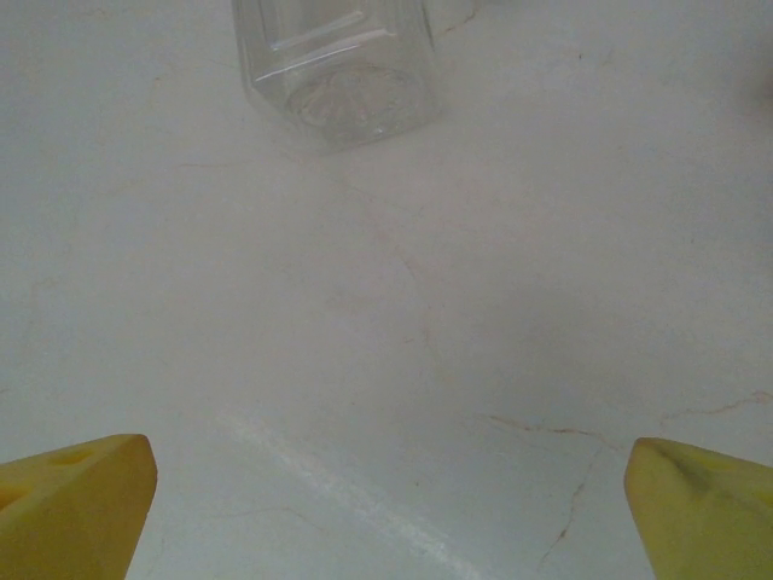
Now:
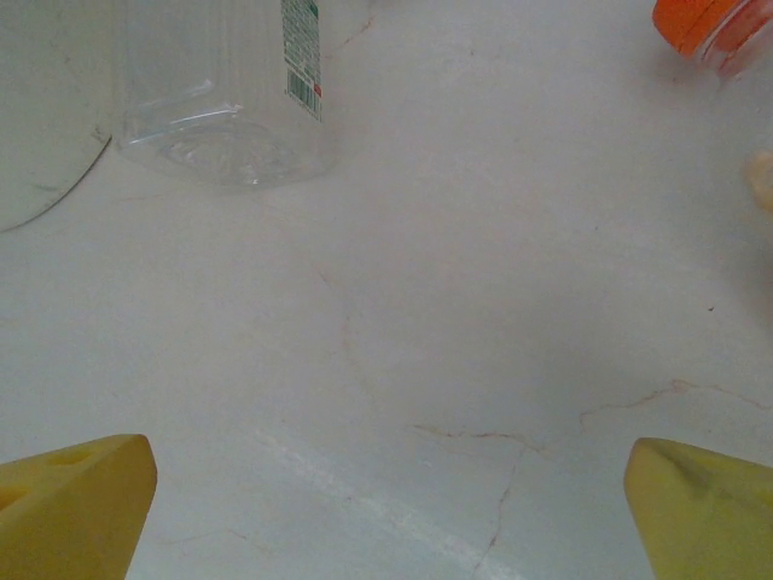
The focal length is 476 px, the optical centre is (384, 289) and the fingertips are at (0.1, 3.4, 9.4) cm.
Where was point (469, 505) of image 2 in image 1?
[541, 497]
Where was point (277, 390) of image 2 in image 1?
[347, 372]
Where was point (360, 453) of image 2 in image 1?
[431, 440]
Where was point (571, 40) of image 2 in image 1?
[683, 55]
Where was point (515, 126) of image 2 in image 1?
[618, 133]
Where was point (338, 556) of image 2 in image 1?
[400, 540]
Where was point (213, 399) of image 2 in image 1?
[277, 376]
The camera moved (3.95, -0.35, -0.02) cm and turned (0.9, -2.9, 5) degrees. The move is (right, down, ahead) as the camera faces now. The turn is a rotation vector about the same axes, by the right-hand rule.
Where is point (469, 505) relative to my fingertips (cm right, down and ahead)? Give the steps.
Same point in image 1: (541, 497)
Lens distortion: small
Corrected for the turn = (541, 497) rotated by (-0.9, 2.9, -5) degrees = (588, 494)
Disparity in x = 588 - 469 = 119 px
Pixels from centre = 588 - 384 = 204 px
Depth = (focal length * move right - pixels from centre * move ahead) / disparity = (476 * 3.95 - 204 * (-0.02)) / 119 = (1880.2 - (-4.08)) / 119 = 1884.28 / 119 = 15.8 cm
Right of the camera = (x - centre x) * depth / focal length = (469 - 384) * 15.8 / 476 = 2.8 cm
Down from the camera = (y - centre y) * depth / focal length = (505 - 289) * 15.8 / 476 = 7.2 cm
From the fingertips = (right, down, depth) - fingertips = (2.8, 7.2, 15.8) - (0.1, 3.4, 9.4) = (2.7, 3.8, 6.4) cm
Would closing now pinch that exact spot? no
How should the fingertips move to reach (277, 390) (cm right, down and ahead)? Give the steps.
Same point in image 1: (347, 372)
Lens distortion: small
Corrected for the turn = (347, 372) rotated by (-0.9, 2.9, -5) degrees = (379, 381)
Disparity in x = 379 - 277 = 102 px
Pixels from centre = 379 - 384 = -5 px
Depth = (focal length * move right - pixels from centre * move ahead) / disparity = (476 * 3.95 - (-5) * (-0.02)) / 102 = (1880.2 - 0.1) / 102 = 1880.1 / 102 = 18.4 cm
Right of the camera = (x - centre x) * depth / focal length = (277 - 384) * 18.4 / 476 = -4.1 cm
Down from the camera = (y - centre y) * depth / focal length = (390 - 289) * 18.4 / 476 = 3.9 cm
From the fingertips = (right, down, depth) - fingertips = (-4.1, 3.9, 18.4) - (0.1, 3.4, 9.4) = (-4.2, 0.5, 9.0) cm
Would closing now pinch that exact spot? no
